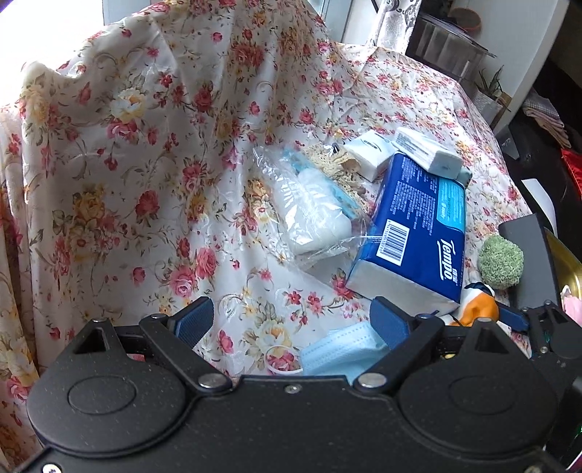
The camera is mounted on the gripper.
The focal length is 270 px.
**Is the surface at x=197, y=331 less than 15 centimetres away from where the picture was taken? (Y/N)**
Y

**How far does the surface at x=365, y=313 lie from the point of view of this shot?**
22.3 centimetres

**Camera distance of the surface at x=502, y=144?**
84.2 centimetres

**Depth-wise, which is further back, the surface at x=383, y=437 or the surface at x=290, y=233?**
the surface at x=290, y=233

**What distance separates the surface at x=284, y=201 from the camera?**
22.1 centimetres

